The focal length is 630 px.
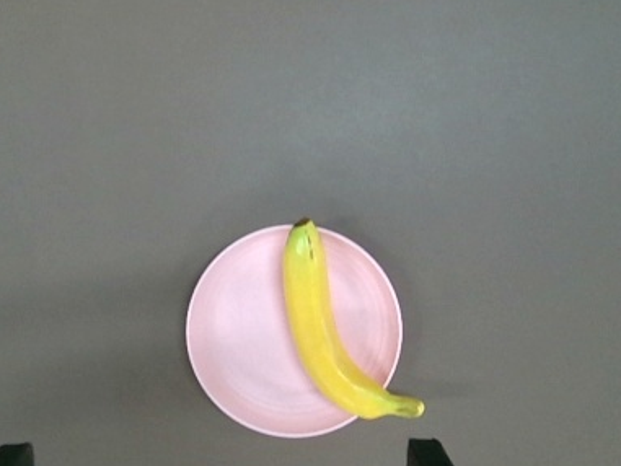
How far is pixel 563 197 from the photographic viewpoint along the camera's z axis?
1.971 feet

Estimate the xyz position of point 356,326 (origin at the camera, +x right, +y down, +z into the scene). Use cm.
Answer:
(4.2, 8.7, 59.7)

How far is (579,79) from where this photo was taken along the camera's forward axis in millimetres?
592

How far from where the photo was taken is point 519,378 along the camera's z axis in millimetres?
614

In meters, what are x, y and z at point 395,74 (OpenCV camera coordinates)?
(0.077, -0.146, 0.584)

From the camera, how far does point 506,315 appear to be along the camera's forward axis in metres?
0.608

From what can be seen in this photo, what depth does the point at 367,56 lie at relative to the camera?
582 mm

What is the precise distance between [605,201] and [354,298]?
249mm

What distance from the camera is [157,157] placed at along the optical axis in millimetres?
581

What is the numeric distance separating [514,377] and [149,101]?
1.413 ft

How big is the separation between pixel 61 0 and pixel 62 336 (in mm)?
317

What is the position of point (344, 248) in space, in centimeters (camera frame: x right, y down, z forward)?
(3.0, 1.4, 58.1)

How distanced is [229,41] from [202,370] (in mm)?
305

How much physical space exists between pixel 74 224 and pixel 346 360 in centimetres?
28.5

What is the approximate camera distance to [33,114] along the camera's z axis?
1.875ft

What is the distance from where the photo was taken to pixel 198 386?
60.2 cm

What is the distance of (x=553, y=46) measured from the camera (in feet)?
1.930

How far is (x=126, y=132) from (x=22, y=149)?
10.1 cm
